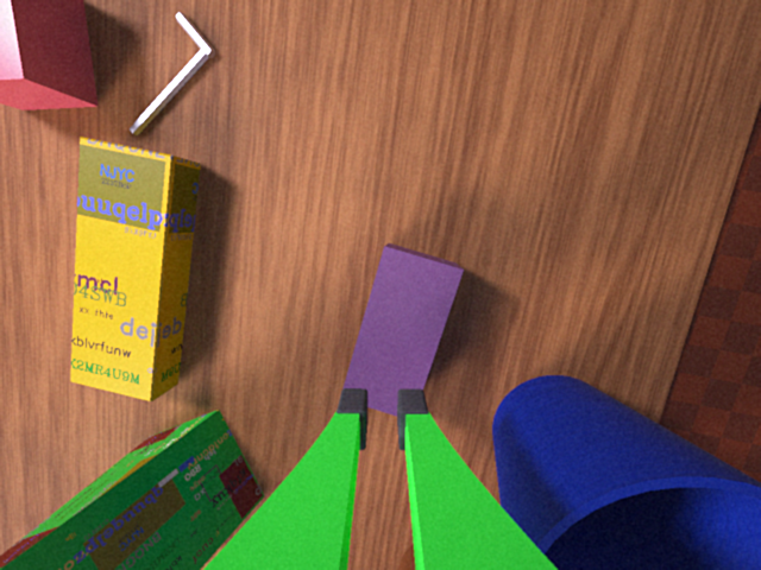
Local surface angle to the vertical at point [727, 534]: 9 degrees
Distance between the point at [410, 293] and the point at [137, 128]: 0.159 metres
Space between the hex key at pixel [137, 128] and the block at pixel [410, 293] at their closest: 0.123 metres
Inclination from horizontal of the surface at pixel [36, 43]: 90 degrees
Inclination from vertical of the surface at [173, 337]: 0 degrees
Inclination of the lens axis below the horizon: 79 degrees
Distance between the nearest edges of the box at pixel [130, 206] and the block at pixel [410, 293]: 0.096 metres
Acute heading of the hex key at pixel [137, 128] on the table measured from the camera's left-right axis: 40 degrees
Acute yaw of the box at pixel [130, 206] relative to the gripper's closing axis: 79 degrees
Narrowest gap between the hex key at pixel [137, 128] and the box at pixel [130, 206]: 0.007 metres
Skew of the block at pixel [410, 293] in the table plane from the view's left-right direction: 74 degrees
